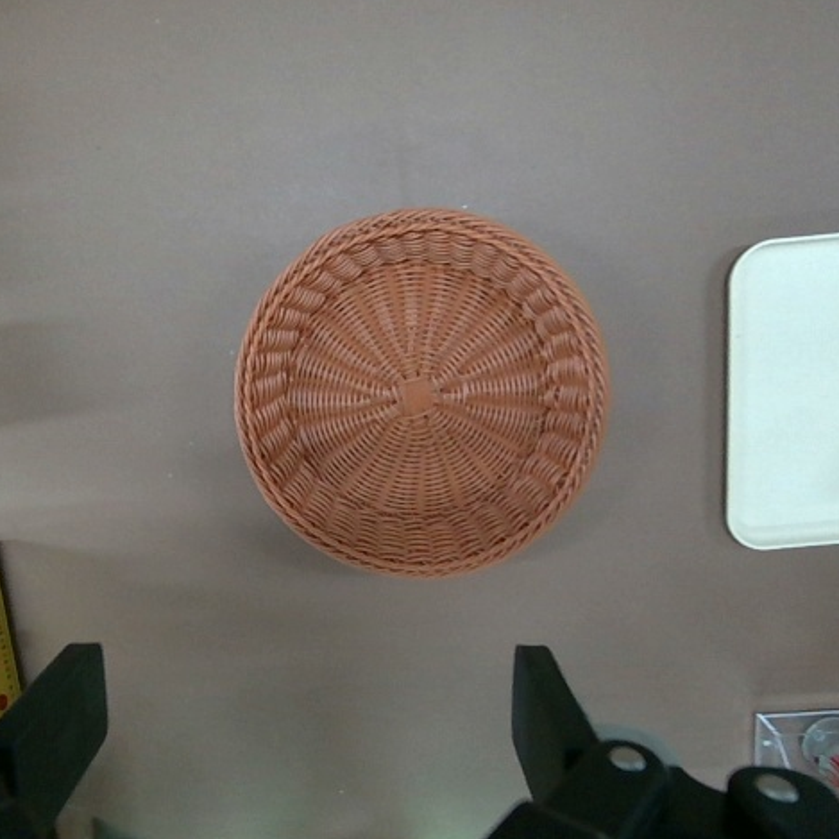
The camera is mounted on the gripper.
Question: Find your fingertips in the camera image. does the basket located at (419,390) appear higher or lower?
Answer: Higher

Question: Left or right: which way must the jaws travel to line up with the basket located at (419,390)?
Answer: Right

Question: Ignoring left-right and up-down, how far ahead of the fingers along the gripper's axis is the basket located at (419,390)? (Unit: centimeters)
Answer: ~43 centimeters

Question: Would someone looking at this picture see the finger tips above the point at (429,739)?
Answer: Yes

